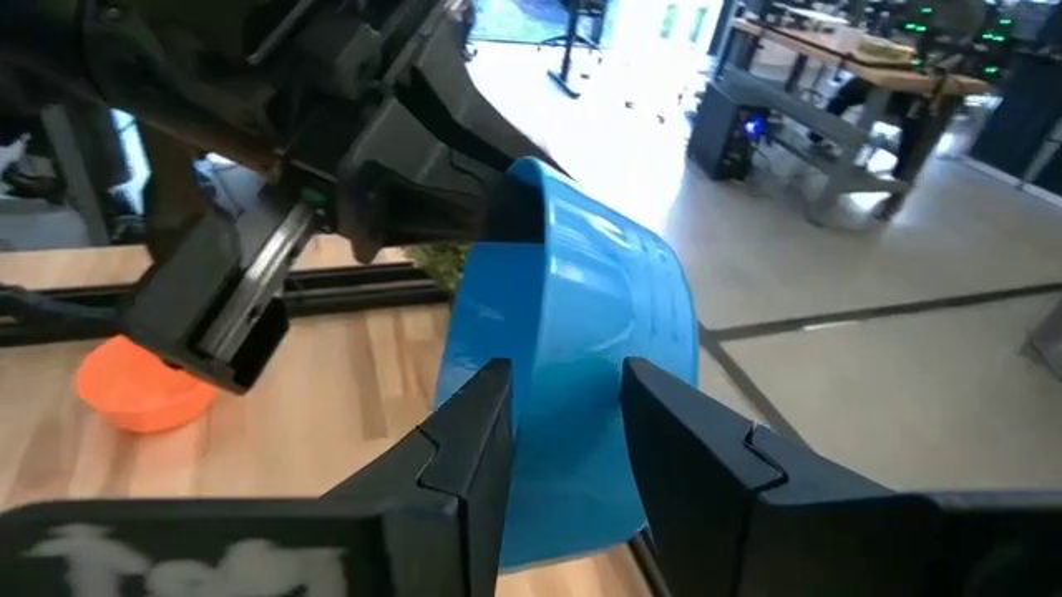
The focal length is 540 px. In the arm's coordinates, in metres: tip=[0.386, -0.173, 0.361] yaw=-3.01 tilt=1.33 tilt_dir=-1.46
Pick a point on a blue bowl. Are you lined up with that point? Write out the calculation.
Blue bowl: at (573, 304)
Where the gripper would land if lowered vertically: (580, 389)
Gap right in the image ≈ -0.003 m
Gap up in the image ≈ 0.008 m
Image right, in the arm's axes = (cos(yaw), sin(yaw)) = (cos(-3.01), sin(-3.01)) = (-0.991, -0.131)
Image up, in the arm's axes = (-sin(yaw), cos(yaw)) = (0.131, -0.991)
Move = gap right × image right + gap up × image up = -0.003 × (-0.991, -0.131) + 0.008 × (0.131, -0.991) = (0.004, -0.008) m
New position = tip + move = (0.386, -0.173) + (0.004, -0.008) = (0.390, -0.181) m
Length of the move = √(0.004² + (-0.008)²) = 0.009 m
Lined up (within 0.02 m)? 0.009 < 0.02, so yes
